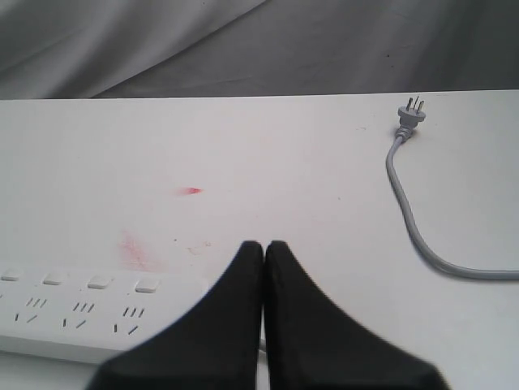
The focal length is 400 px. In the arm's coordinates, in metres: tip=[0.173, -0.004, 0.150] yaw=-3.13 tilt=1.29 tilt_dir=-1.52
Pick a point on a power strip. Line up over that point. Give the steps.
Power strip: at (82, 312)
Where the gripper would land: below the image
Gap right in the image ≈ -0.153 m
Gap up in the image ≈ 0.110 m
Image right, in the arm's axes = (cos(yaw), sin(yaw)) = (cos(-3.13), sin(-3.13)) = (-1.000, -0.012)
Image up, in the arm's axes = (-sin(yaw), cos(yaw)) = (0.012, -1.000)
Move = gap right · image right + gap up · image up = -0.153 · (-1.000, -0.012) + 0.110 · (0.012, -1.000) = (0.154, -0.108) m
New position = tip + move = (0.173, -0.004) + (0.154, -0.108) = (0.327, -0.112) m
Length of the move = √(0.154² + (-0.108)²) = 0.188 m
Lined up before moving (within 0.02 m)? 0.188 ≥ 0.02, so no
